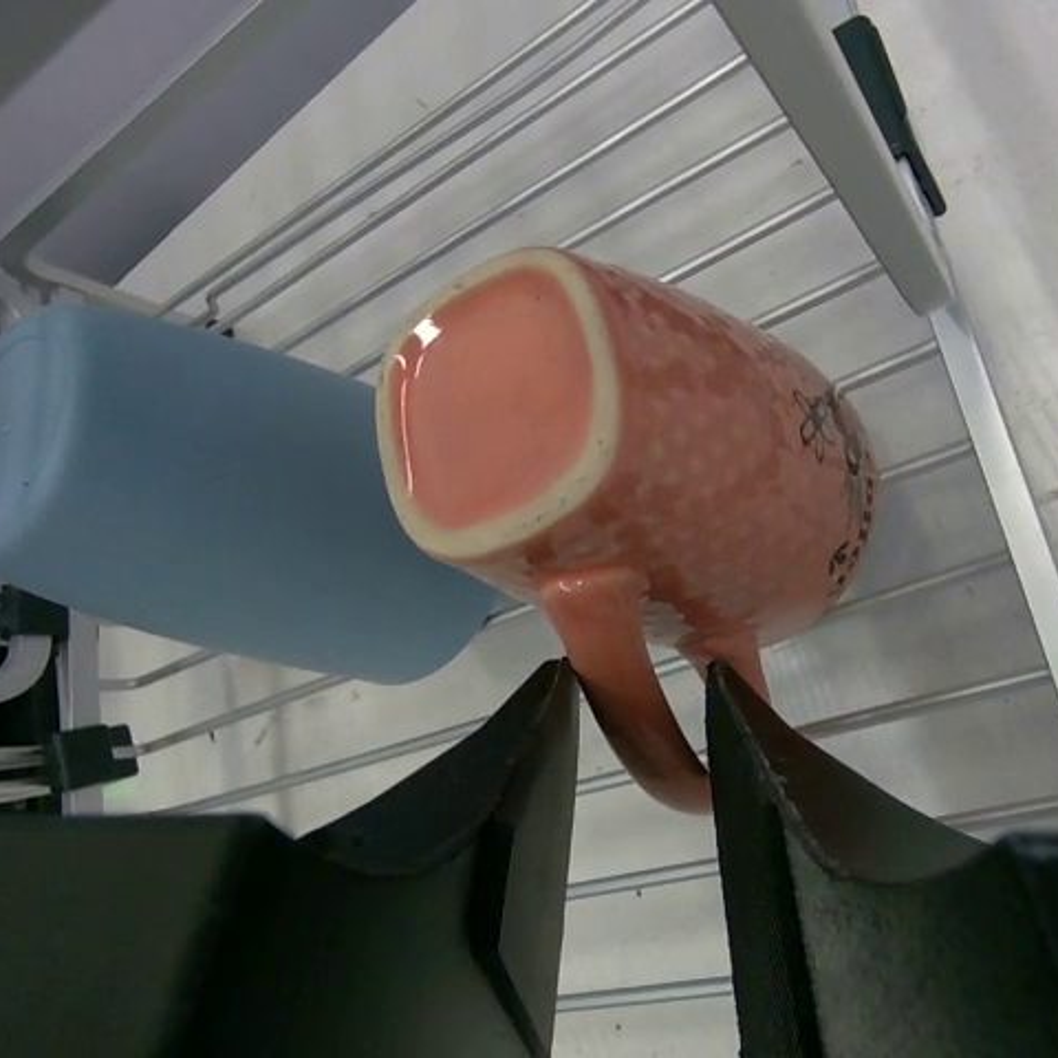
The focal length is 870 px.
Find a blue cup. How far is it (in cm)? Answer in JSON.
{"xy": [170, 479], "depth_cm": 16.0}
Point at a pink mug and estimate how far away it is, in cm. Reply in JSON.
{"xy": [600, 446], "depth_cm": 10.8}
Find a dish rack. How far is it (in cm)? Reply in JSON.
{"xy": [695, 144], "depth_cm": 27.7}
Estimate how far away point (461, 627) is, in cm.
22.3
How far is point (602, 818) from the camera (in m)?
0.26
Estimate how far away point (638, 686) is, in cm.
12.7
